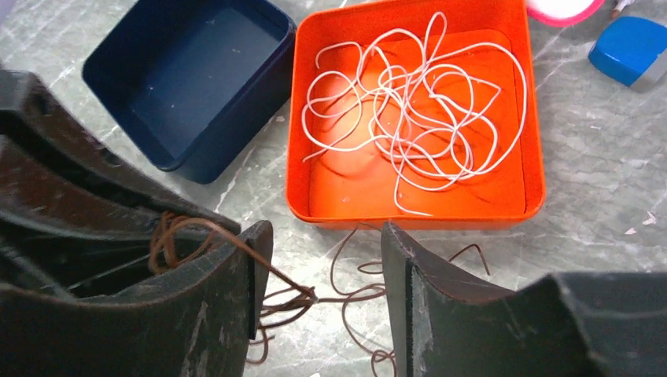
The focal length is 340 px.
### What distance is there between point (398, 51) and point (381, 65), in mm?
21

### Please verify whether the lens is less than 200 mm from point (455, 71).
no

### Which one is more distant from the lens: point (71, 23) or point (398, 51)?
point (71, 23)

### Which has more distance from the camera: point (602, 189) or point (533, 21)?
point (533, 21)

### Say the depth of point (403, 154). Report lengths in mm.
294

### Estimate how far from the lens point (381, 65) is. Report lengths in mm.
328

